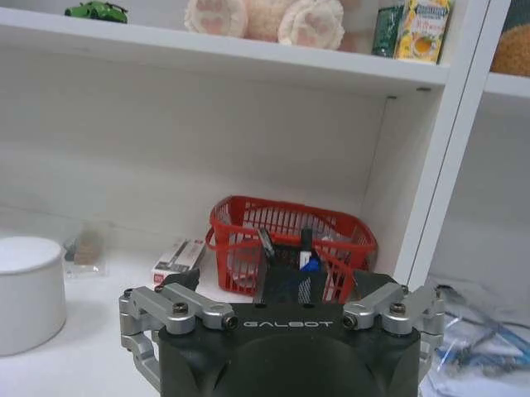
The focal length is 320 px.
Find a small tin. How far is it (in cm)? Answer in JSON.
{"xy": [422, 29], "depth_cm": 34.3}
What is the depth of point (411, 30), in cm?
34.6
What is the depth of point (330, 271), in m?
0.47
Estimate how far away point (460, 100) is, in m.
0.33
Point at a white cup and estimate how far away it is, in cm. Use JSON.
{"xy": [31, 284], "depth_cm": 32.1}
